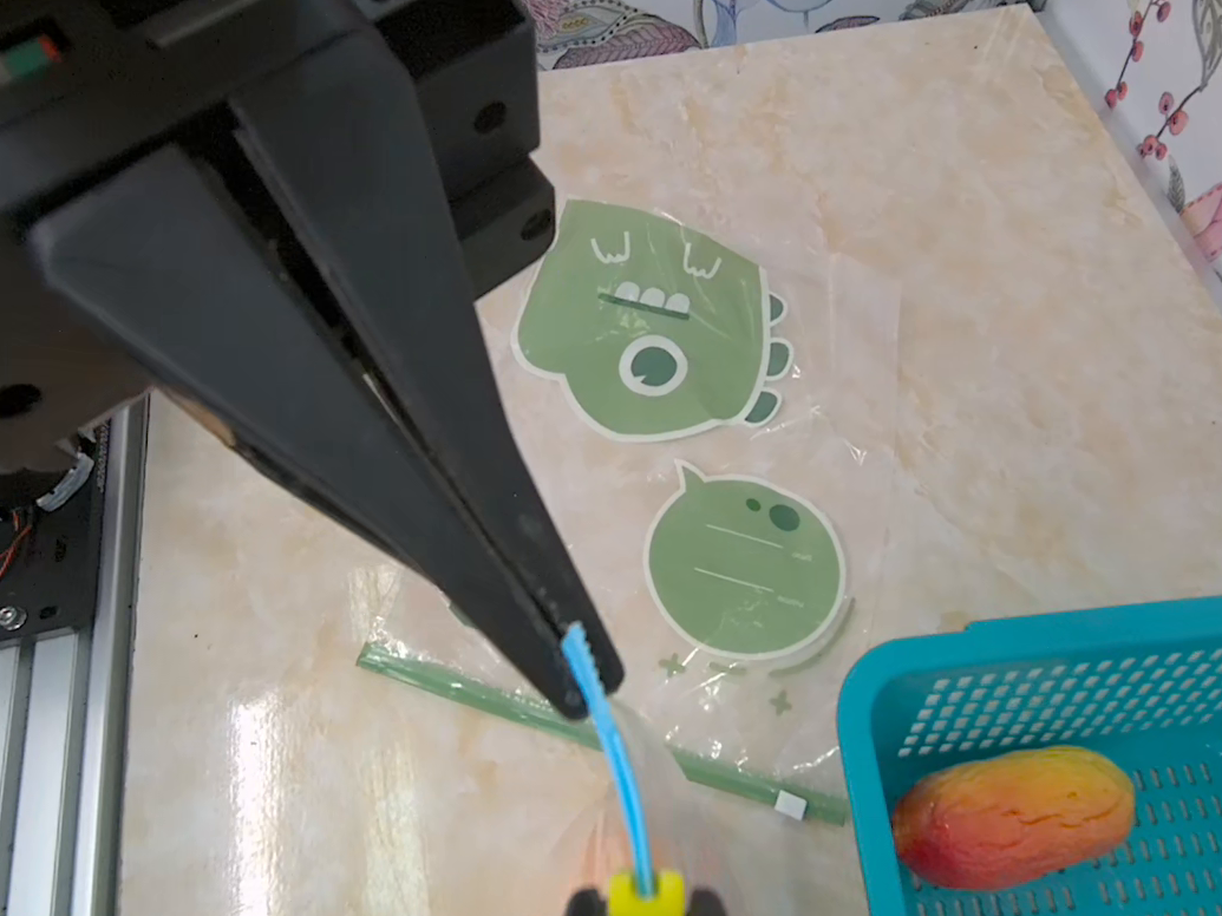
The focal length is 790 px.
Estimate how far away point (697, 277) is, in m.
0.54
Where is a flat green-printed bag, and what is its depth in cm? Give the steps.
Position in the image: (652, 332)
Opposite edges: (679, 757), (690, 226)
Size in the image = sqrt((690 - 679)^2 + (757 - 226)^2) = 531 px
Physical size: about 33.6 cm
Depth = focal length * physical size / size in the image = 790 * 33.6 / 531 = 50.0 cm
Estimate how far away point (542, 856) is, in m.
0.39
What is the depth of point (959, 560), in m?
0.46
